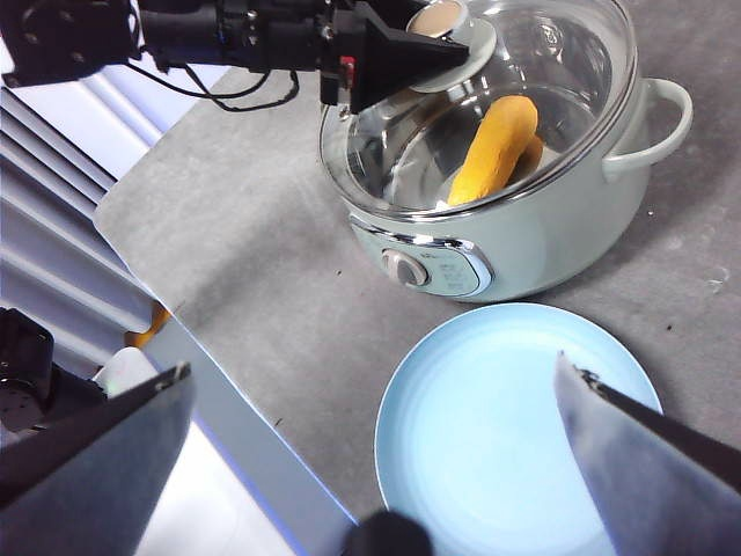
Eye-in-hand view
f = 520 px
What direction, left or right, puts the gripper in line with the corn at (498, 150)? right
